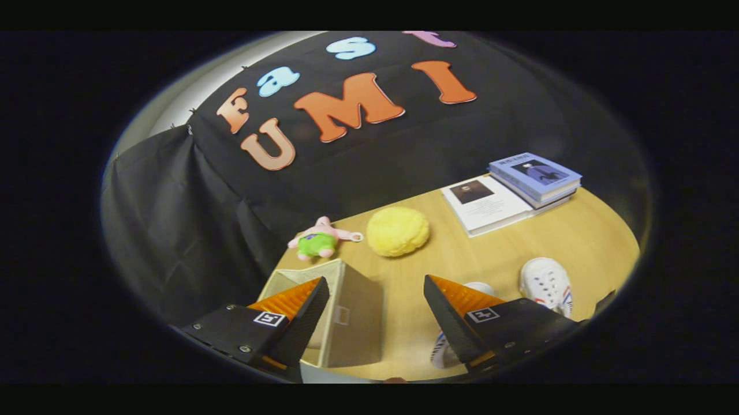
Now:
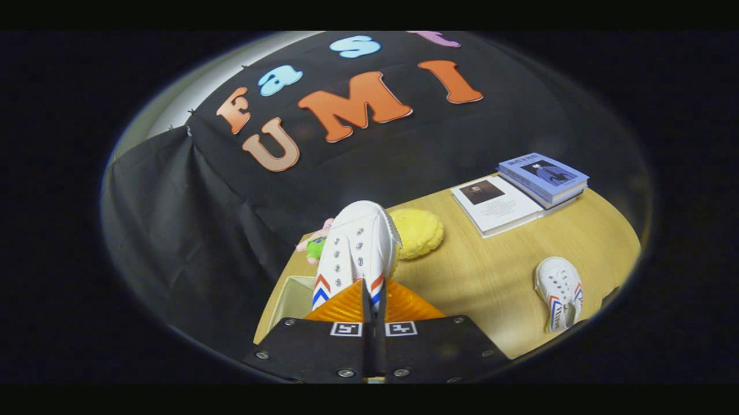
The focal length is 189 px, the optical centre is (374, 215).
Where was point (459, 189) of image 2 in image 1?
[450, 189]
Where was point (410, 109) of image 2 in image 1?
[402, 110]
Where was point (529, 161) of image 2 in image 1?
[520, 161]
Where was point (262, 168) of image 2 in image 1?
[260, 166]
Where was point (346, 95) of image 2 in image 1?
[340, 97]
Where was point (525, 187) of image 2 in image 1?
[515, 186]
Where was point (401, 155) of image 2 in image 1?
[394, 155]
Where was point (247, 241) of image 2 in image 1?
[244, 238]
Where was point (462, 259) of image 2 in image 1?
[447, 258]
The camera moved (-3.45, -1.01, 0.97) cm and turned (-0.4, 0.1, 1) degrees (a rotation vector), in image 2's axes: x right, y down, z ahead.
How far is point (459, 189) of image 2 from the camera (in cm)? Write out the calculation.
In image 1: (450, 189)
Lens distortion: too large to triangulate
Depth ≈ 60.2 cm
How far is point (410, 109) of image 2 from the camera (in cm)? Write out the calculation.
In image 1: (402, 110)
Lens distortion: too large to triangulate
Depth ≈ 58.1 cm
